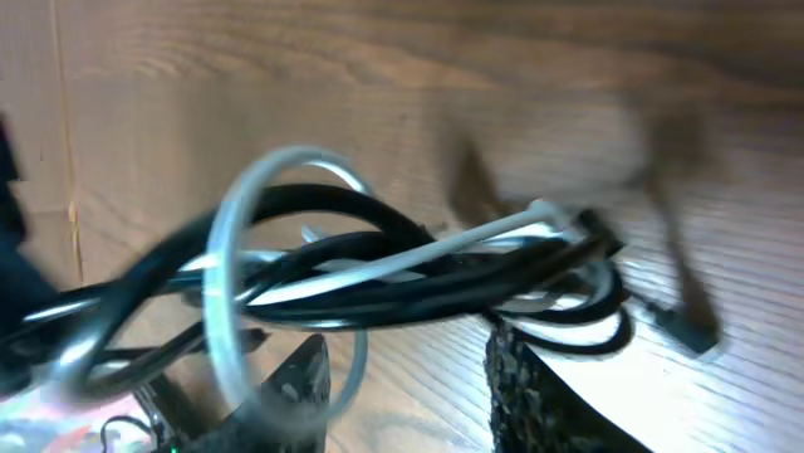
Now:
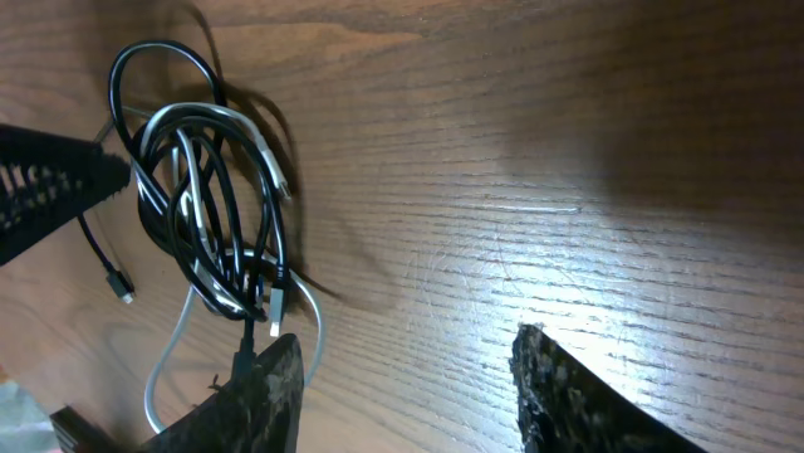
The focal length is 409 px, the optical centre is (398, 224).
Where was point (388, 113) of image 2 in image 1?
[746, 175]
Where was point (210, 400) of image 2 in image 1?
on the gripper
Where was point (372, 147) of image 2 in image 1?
[701, 207]
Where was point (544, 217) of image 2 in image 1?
out of view
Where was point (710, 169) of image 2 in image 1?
out of view
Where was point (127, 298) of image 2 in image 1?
hidden
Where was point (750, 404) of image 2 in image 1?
out of view
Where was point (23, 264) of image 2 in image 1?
[144, 213]
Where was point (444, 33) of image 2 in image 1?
out of view
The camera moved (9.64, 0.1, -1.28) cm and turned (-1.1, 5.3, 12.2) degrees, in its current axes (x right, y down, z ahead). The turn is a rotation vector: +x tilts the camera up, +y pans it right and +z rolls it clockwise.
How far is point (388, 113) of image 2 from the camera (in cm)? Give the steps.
In image 1: (746, 175)
Lens distortion: small
With the camera's turn undone = (746, 175) rotated by (1.1, -5.3, -12.2) degrees = (669, 107)
Parallax in x = 669 - 388 = 281 px
Pixels from centre = 669 - 398 = 271 px
Depth = (focal length * move right - pixels from centre * move ahead) / parallax = (409 * 9.64 - 271 * (-1.28)) / 281 = (3942.76 - (-346.88)) / 281 = 4289.64 / 281 = 15.3 cm
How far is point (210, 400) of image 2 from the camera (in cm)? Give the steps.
In image 1: it moves with the camera, so can't triangulate
Depth by eye ≈ 6.5 cm
